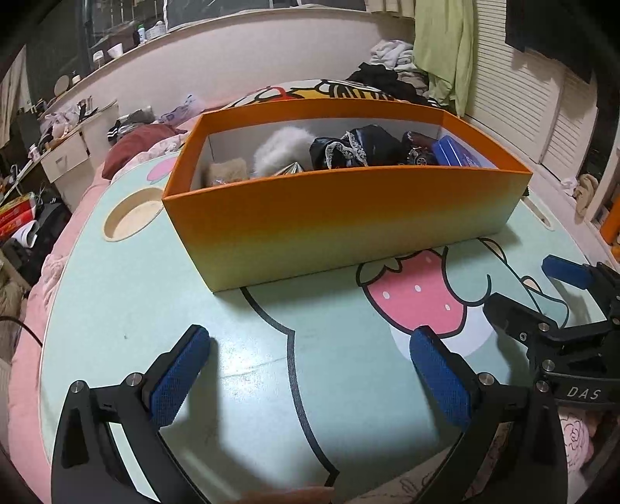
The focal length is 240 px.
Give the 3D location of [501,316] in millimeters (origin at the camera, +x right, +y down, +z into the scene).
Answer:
(112, 34, 103)

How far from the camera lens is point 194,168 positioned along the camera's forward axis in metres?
0.136

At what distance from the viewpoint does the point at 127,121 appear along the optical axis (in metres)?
0.951

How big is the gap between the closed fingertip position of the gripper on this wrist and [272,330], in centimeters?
2.1

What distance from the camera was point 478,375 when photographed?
6.3cm

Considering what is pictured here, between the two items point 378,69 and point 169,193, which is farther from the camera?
point 378,69

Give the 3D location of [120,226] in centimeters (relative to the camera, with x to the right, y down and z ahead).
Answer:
(-20.8, -3.6, 20.2)

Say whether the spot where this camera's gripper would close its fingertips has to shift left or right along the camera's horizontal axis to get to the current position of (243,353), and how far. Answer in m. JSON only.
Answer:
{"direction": "left", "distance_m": 0.036}

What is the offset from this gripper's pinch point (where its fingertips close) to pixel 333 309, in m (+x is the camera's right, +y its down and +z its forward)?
(0.015, -0.005, 0.008)

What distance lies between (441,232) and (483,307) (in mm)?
61

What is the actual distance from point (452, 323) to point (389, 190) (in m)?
0.091

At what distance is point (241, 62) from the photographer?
3.338ft

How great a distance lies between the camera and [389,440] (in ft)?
0.289

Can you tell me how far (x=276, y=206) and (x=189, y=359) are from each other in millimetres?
79

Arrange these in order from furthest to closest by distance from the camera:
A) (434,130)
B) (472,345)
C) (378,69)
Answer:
1. (378,69)
2. (434,130)
3. (472,345)

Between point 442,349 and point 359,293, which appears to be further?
point 359,293

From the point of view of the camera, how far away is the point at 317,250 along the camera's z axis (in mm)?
135

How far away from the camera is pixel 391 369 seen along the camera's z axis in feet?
0.371

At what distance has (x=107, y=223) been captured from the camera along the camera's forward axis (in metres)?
0.198

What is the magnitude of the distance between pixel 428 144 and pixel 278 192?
0.600 ft

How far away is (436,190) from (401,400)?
4.53 inches

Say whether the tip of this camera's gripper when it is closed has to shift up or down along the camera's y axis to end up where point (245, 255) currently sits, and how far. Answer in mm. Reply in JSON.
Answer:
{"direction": "up", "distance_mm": 37}

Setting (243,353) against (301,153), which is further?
(301,153)

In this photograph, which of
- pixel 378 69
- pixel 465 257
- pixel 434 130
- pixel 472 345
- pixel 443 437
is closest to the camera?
pixel 443 437

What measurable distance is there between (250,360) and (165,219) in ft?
0.525

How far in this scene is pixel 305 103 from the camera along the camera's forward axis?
0.188 m

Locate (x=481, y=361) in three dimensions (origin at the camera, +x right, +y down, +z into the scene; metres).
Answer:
(0.105, 0.062, 0.107)
